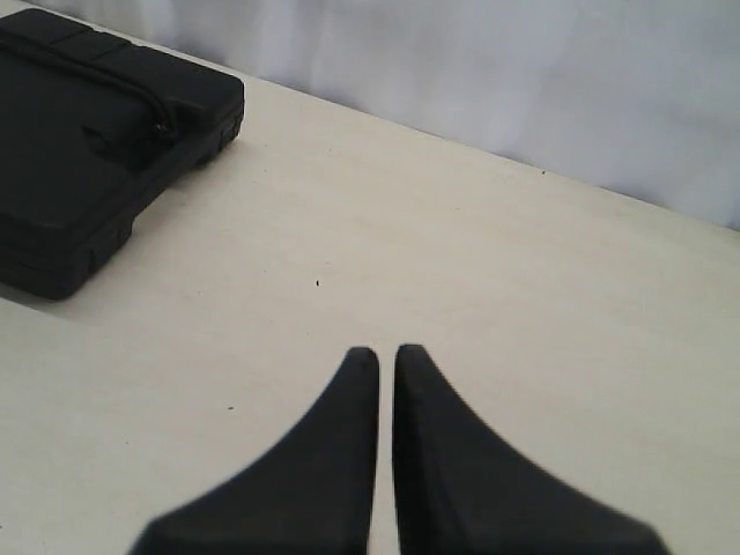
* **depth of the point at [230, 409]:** 32.1 cm
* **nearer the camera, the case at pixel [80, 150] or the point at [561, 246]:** the case at pixel [80, 150]
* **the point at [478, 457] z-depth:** 7.4 cm
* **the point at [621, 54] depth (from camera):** 63.2 cm
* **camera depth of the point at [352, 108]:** 72.0 cm
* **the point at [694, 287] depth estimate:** 57.6 cm
